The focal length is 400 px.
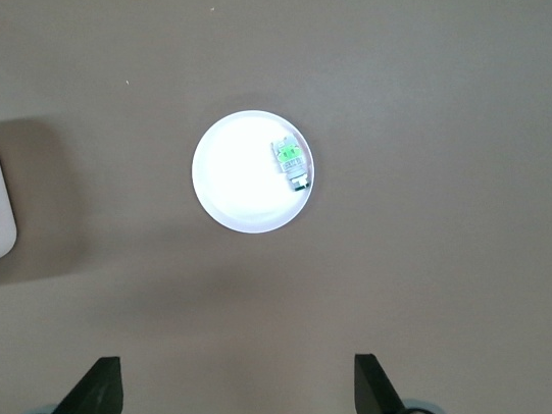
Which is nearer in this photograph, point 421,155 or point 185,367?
point 421,155

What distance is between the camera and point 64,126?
60.4 cm

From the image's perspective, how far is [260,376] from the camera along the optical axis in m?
0.659

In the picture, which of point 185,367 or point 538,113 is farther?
point 185,367

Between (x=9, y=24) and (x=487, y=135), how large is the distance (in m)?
0.737

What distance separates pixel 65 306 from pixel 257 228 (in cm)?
35.1

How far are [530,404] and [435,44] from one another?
608 mm

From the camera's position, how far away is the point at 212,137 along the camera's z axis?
1.957ft

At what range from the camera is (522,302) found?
25.12 inches

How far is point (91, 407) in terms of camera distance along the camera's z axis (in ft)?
0.391

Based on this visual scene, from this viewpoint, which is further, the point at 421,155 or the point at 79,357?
the point at 79,357

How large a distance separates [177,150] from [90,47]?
0.654 feet

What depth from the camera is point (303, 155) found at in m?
0.584

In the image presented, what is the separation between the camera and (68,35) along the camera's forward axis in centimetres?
58.6

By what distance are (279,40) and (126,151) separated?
287mm

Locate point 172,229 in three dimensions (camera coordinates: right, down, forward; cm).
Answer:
(-16.5, 3.7, 62.6)

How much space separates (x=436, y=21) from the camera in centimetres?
58.3

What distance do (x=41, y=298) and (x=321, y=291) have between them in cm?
46.8

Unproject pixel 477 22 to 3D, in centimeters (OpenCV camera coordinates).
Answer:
(29.0, -26.6, 58.2)

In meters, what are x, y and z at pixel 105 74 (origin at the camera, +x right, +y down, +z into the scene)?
(-0.259, -0.200, 0.594)

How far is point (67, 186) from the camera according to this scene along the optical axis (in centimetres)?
61.7
